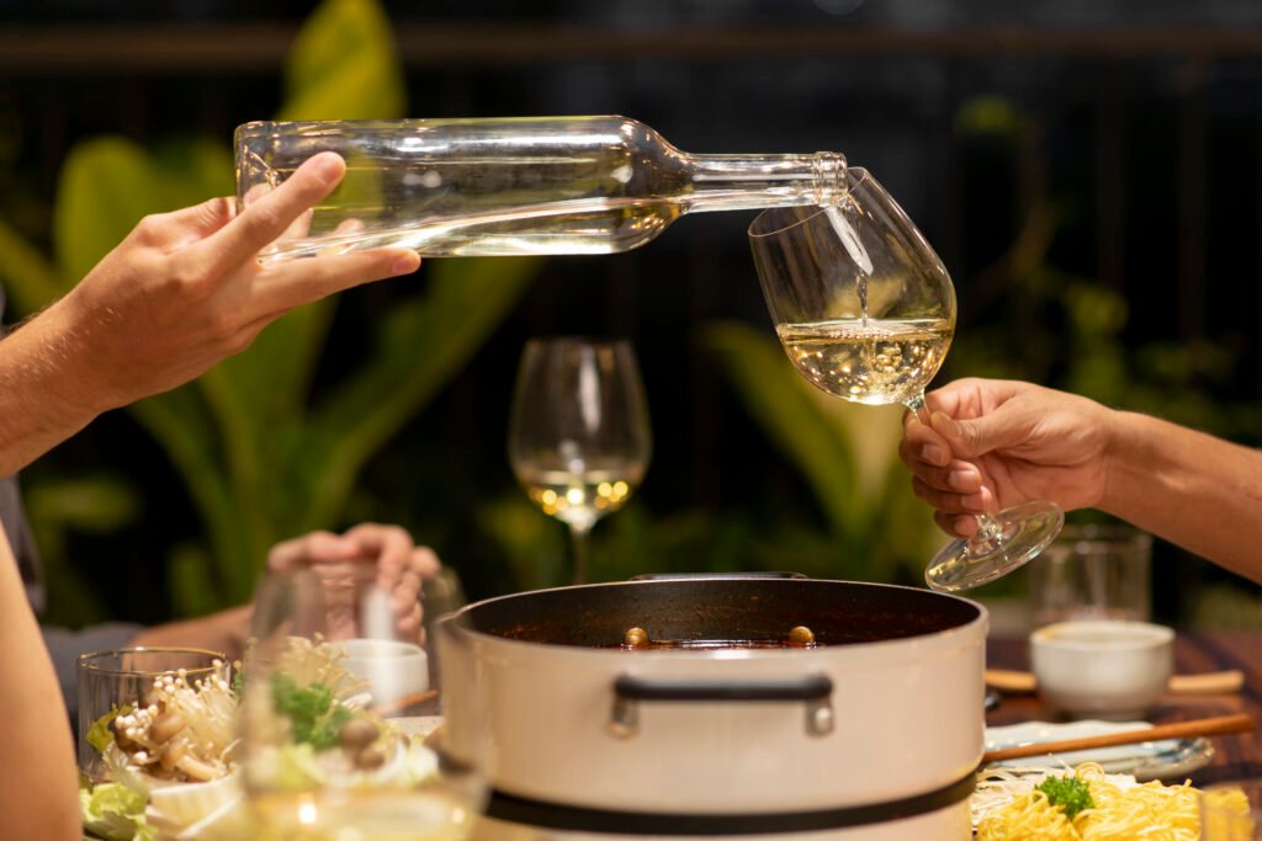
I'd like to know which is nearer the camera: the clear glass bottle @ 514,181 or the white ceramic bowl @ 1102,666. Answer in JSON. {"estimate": "clear glass bottle"}
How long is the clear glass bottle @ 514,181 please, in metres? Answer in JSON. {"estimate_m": 0.316}
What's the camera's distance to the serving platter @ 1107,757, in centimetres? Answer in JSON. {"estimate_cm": 134.6}
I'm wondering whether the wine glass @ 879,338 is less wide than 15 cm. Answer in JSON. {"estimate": true}
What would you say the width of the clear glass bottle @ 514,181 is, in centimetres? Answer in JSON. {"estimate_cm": 6.8}
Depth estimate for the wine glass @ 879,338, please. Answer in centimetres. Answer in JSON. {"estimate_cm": 130.6}
